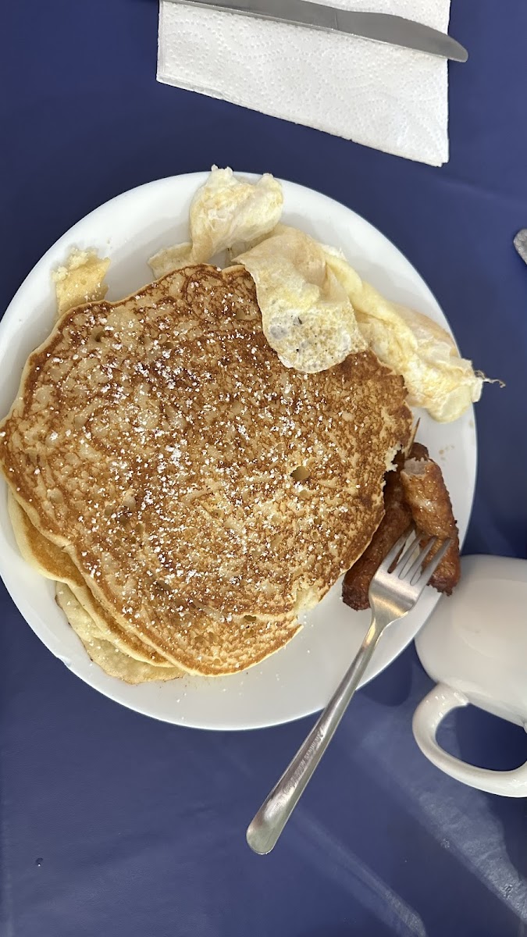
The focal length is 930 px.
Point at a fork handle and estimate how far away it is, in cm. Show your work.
Position in the image: (308, 753)
Edges: (254, 851), (380, 628)
Apparent size = √((380 - 254)² + (851 - 628)²) = 256 px
True size ≈ 11.7 cm
Depth = focal length · true size / apparent size = 930 · 11.7 / 256 = 42.5 cm
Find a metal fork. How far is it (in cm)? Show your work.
Position in the image: (320, 736)
Edges: (255, 852), (432, 537)
Apparent size = √((432 - 255)² + (852 - 537)²) = 361 px
True size ≈ 17.2 cm
Depth = focal length · true size / apparent size = 930 · 17.2 / 361 = 44.3 cm
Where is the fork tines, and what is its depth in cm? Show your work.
Position in the image: (414, 559)
Edges: (383, 568), (449, 545)
Apparent size = √((449 - 383)² + (568 - 545)²) = 70 px
True size ≈ 3.4 cm
Depth = focal length · true size / apparent size = 930 · 3.4 / 70 = 45.2 cm
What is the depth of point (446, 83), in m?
0.496
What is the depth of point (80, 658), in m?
0.426
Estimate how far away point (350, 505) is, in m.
0.457
